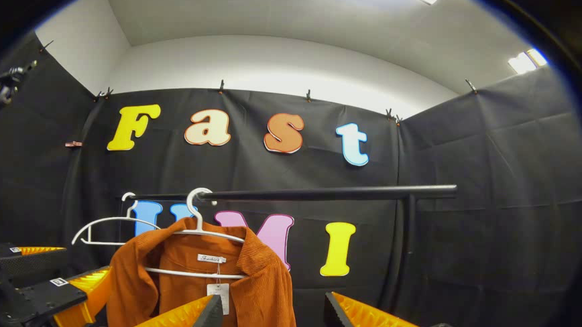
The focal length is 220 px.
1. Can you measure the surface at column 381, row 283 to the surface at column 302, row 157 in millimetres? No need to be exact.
878 millimeters
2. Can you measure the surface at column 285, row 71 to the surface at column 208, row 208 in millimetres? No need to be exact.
1468 millimeters
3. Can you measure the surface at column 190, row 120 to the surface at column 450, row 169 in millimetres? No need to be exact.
1338 millimeters
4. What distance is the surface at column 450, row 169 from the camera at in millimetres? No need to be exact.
869 millimeters
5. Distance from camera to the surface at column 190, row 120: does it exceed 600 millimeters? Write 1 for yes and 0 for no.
1
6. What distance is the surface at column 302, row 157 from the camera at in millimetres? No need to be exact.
1064 millimeters
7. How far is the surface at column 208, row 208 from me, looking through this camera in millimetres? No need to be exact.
852 millimeters
